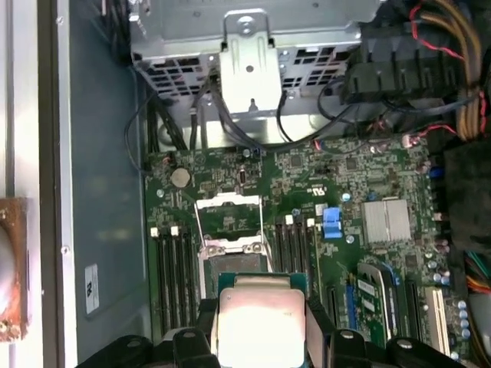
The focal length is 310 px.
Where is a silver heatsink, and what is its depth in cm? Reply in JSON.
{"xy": [386, 218], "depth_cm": 30.8}
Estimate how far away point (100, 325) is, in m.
0.212
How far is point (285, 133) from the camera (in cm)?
33.1
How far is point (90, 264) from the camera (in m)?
0.207
